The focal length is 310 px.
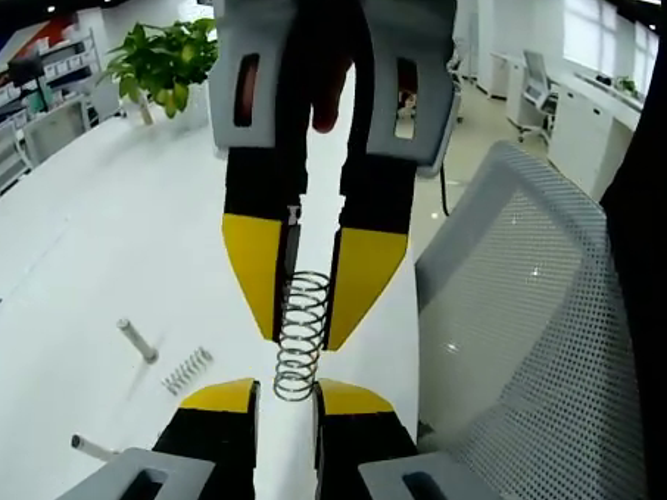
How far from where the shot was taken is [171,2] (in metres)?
4.035

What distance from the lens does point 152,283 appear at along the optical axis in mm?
319

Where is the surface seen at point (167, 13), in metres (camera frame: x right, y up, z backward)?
(-3.131, 4.735, -4.193)

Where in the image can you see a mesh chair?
(535,313)

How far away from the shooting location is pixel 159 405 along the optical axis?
0.212 metres

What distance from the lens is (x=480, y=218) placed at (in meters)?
0.270

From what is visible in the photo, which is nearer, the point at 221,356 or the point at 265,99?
the point at 265,99

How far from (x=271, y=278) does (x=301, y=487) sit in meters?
0.176

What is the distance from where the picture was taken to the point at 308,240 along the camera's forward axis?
1.222ft

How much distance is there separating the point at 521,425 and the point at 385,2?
265 mm

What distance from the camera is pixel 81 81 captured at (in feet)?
12.379

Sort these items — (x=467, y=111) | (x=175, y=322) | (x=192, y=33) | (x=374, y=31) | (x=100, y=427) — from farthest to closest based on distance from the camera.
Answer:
(x=467, y=111)
(x=192, y=33)
(x=175, y=322)
(x=100, y=427)
(x=374, y=31)

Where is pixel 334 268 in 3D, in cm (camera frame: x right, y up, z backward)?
(0.0, -0.6, -9.6)

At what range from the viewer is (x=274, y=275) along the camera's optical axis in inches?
3.86

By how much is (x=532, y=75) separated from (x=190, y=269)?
11.166 ft

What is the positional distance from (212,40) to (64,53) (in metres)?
6.164

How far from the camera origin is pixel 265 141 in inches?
3.58

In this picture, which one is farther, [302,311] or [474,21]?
[474,21]
